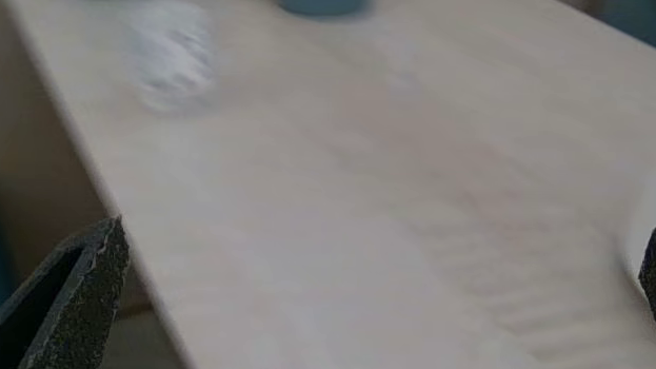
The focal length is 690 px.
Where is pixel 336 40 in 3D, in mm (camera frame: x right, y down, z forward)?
(9, -165, 822)

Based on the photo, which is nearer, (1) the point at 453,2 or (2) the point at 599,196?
(2) the point at 599,196

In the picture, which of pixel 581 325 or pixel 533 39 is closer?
pixel 581 325

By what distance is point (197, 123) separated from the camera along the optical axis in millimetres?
644

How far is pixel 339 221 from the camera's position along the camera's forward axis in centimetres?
52.0

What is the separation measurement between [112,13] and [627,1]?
46.88 inches

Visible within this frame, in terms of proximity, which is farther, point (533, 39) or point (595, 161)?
point (533, 39)

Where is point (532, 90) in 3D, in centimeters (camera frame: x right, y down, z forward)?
(21.4, -9.7, 73.7)

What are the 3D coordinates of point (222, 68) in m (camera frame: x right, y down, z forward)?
(-0.113, -0.122, 0.749)

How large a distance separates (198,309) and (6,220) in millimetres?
992

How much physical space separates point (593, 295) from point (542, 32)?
1.636 feet

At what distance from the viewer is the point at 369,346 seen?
41.3 centimetres

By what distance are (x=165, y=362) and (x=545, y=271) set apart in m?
1.108

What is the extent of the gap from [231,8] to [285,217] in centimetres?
45.1

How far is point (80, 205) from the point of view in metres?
1.340

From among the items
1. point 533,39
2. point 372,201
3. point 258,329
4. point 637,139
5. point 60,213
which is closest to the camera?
point 258,329

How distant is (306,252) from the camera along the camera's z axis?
489 mm

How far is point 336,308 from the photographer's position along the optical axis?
0.441 metres

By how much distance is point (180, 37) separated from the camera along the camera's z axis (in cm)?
63.5

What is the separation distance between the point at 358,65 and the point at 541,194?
27.8 cm

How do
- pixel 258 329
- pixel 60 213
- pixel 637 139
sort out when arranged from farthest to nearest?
1. pixel 60 213
2. pixel 637 139
3. pixel 258 329

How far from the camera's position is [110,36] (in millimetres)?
806

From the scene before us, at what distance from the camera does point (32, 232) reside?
1.323 meters
